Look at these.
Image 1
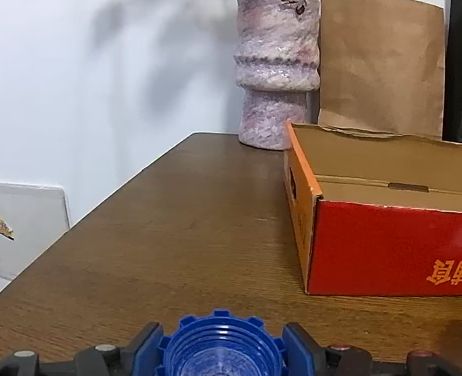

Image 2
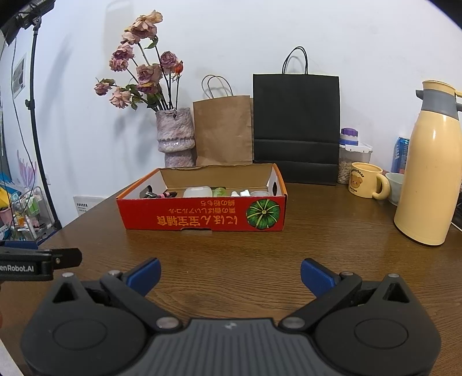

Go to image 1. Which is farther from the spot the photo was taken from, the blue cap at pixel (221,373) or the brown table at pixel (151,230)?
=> the brown table
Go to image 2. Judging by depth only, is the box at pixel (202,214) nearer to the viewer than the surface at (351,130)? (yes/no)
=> yes
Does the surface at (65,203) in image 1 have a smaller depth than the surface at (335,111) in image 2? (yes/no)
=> no
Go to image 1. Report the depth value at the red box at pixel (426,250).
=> 22.2 centimeters
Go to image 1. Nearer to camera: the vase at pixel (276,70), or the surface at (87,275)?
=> the surface at (87,275)
